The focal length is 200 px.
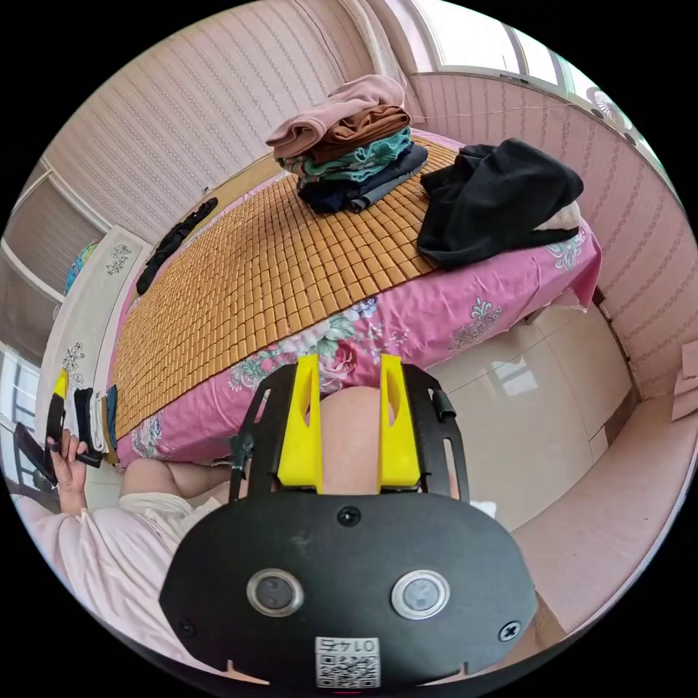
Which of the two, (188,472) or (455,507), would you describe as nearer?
(455,507)

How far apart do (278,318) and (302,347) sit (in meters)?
0.089

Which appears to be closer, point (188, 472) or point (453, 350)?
point (453, 350)

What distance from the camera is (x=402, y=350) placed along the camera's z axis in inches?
13.03

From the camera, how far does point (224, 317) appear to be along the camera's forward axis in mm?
445

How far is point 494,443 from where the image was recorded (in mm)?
604

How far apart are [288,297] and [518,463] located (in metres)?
0.933

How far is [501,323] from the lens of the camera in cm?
34.8

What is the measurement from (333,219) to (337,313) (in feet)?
0.906

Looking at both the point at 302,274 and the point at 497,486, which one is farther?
the point at 497,486

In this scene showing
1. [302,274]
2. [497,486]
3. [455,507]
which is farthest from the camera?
[497,486]

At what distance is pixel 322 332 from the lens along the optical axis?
0.348 meters

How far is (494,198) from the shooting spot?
0.240 meters

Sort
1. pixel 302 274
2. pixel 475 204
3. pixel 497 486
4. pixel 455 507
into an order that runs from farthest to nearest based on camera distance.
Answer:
pixel 497 486, pixel 302 274, pixel 475 204, pixel 455 507

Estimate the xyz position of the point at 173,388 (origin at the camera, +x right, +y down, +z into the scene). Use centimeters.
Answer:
(-48.4, 8.9, 43.2)

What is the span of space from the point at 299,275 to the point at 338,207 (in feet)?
0.709

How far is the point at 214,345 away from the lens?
0.426m

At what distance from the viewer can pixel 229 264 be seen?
1.779ft

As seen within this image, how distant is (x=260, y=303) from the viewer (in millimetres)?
414

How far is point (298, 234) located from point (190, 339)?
16.36 inches

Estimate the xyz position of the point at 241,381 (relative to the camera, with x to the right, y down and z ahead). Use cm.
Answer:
(-21.3, 5.0, 36.9)

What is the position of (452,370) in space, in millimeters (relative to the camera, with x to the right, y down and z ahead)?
(400, 56, 738)

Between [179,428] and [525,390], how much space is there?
3.788 feet
